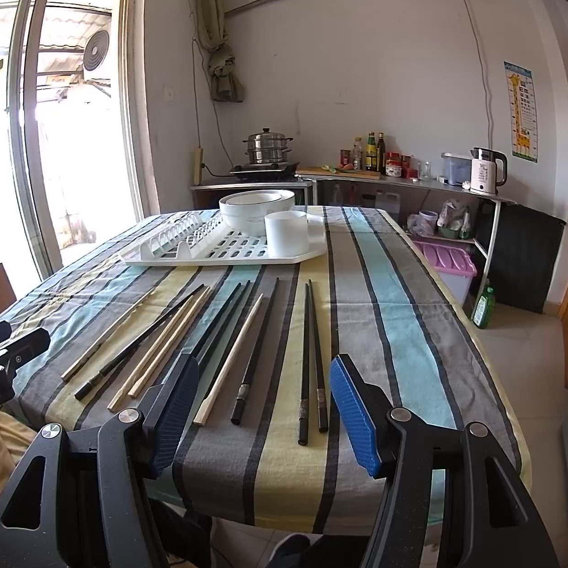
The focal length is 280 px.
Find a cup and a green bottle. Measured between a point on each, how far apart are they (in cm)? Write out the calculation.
Cup: pixel (287, 238), depth: about 42.1 cm
Green bottle: pixel (482, 311), depth: about 118.5 cm
Gap in the image plane: about 118.8 cm
Depth gap = 118.5 - 42.1 = 76.4 cm
Total distance = sqrt(gap in the image plane^2 + depth gap^2) = sqrt(118.8^2 + 76.4^2) = 141.2 cm
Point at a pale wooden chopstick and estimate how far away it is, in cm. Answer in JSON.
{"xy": [207, 404], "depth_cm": 20.5}
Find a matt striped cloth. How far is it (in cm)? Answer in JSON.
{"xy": [383, 310], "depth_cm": 30.7}
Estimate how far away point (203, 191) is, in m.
1.676
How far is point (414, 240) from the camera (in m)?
1.525
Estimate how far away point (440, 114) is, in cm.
120.4
